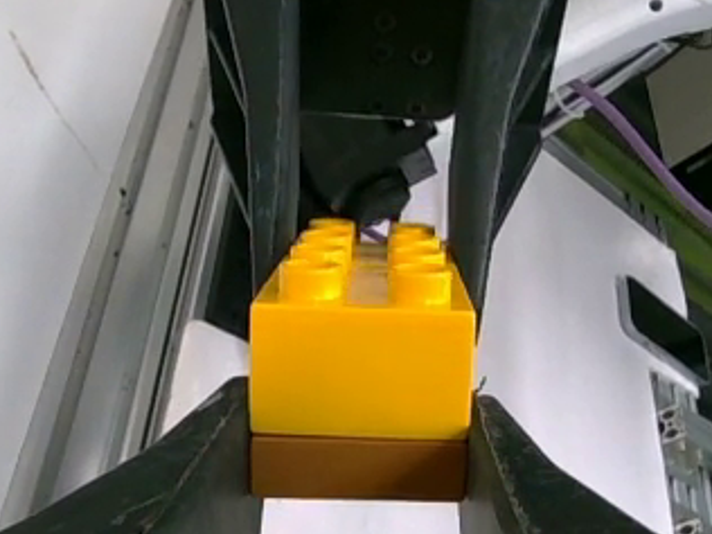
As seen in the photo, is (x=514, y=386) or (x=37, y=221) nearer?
(x=37, y=221)

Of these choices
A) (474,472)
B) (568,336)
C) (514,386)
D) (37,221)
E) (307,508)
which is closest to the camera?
(307,508)

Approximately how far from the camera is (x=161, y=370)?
0.514 meters

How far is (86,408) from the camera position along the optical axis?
470 mm

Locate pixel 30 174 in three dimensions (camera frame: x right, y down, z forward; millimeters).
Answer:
(-184, -52, 511)

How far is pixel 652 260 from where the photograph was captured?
3.333 feet

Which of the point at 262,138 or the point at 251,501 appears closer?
the point at 251,501

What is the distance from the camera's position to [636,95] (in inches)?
148.88

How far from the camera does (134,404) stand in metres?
0.491

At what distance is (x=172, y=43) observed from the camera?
2.102ft

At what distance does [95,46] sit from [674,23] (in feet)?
1.185

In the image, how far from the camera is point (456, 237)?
0.170 metres

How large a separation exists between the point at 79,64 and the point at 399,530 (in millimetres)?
546

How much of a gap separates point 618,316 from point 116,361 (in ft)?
1.858

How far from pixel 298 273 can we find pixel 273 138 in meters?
0.041

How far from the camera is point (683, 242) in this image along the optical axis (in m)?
3.386

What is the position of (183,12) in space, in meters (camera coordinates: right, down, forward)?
(-0.126, -0.186, 0.664)

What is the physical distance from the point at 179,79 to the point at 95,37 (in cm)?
6.2

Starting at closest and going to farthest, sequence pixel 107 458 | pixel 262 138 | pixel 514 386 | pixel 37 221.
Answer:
pixel 262 138 → pixel 107 458 → pixel 37 221 → pixel 514 386

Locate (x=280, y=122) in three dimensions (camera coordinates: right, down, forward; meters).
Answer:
(-0.014, -0.027, 0.169)

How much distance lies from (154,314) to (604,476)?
43.1cm

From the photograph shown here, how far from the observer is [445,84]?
221 mm

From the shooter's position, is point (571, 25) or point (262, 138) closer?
point (262, 138)
